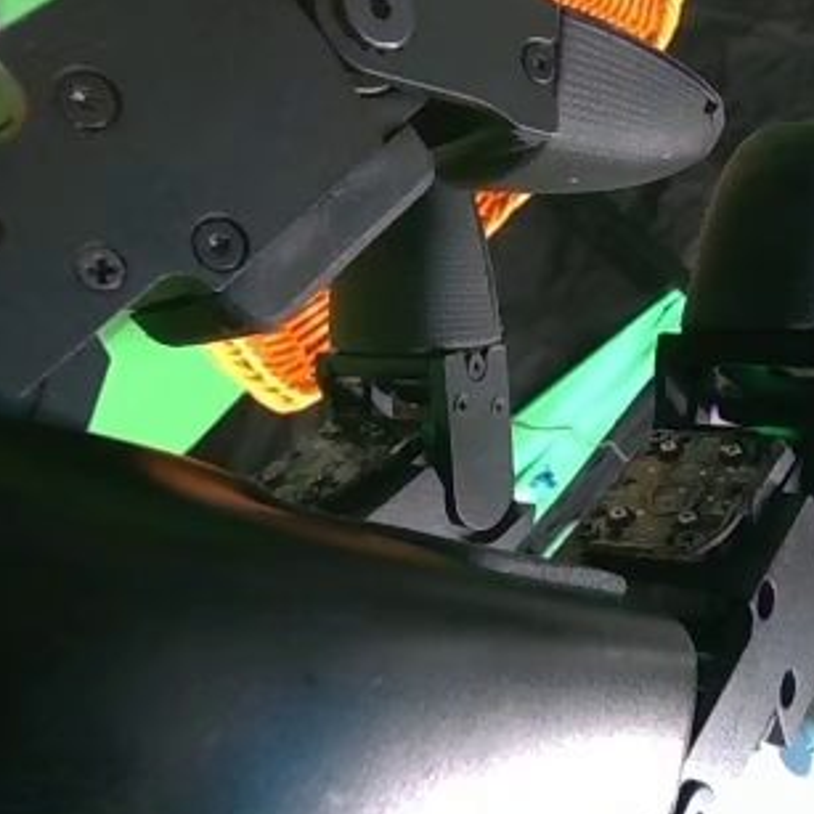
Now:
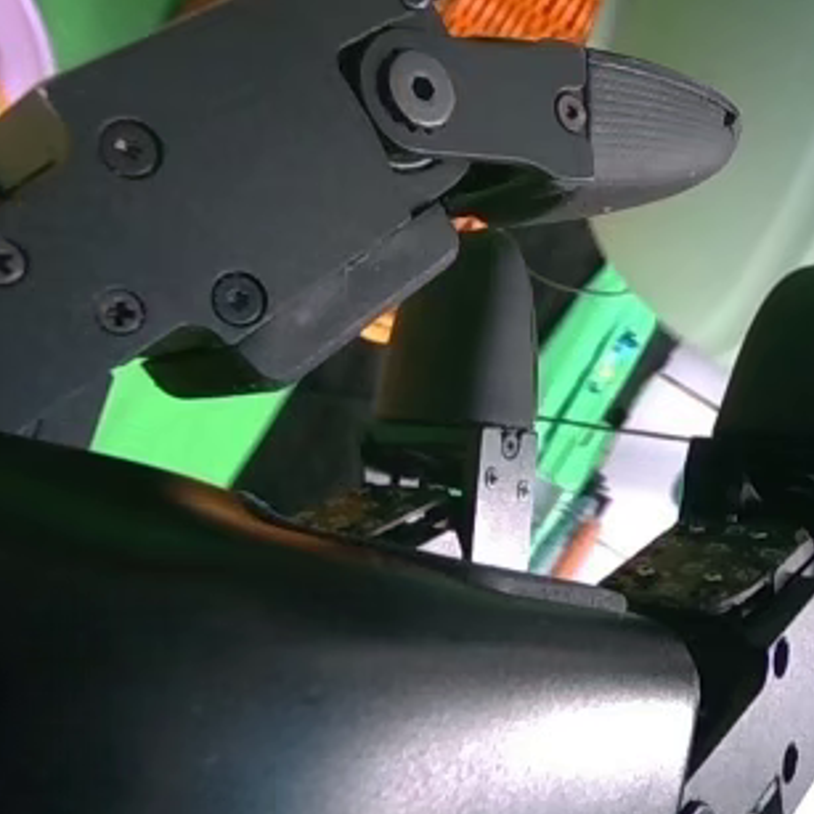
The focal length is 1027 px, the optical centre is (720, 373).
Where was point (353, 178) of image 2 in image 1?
moved
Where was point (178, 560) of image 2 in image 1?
on the gripper
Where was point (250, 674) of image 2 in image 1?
on the gripper
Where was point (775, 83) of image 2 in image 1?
hidden
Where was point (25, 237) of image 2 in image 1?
on the gripper
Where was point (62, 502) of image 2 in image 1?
on the gripper
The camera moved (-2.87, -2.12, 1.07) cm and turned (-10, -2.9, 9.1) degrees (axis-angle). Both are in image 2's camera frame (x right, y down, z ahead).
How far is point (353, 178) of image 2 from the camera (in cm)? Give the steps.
Same point in image 1: it moved, so can't triangulate
Estimated depth: about 10.2 cm
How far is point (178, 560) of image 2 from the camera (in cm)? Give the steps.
Same point in image 1: it moves with the camera, so can't triangulate
Estimated depth: about 6.7 cm
